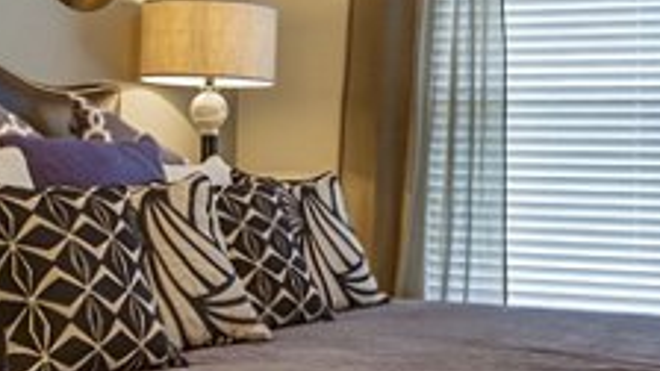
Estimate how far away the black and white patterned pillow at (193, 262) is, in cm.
243.4
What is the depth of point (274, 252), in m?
2.73
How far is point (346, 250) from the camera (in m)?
3.00
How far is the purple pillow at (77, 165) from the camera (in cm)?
258.2
